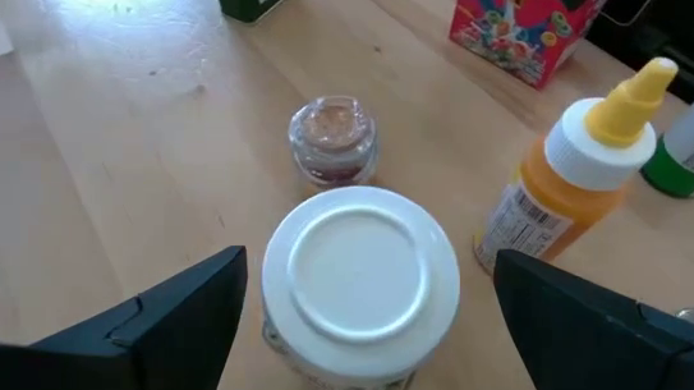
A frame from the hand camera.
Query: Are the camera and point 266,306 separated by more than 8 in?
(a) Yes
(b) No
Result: (b) No
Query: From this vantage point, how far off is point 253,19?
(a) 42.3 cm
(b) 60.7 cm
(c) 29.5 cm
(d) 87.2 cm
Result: (c) 29.5 cm
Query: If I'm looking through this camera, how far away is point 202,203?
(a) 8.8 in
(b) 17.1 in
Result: (a) 8.8 in
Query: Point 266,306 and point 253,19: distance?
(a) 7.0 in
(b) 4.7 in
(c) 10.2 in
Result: (c) 10.2 in
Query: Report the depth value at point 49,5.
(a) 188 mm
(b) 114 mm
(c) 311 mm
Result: (c) 311 mm
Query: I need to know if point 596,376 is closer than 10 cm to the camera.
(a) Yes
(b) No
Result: (a) Yes
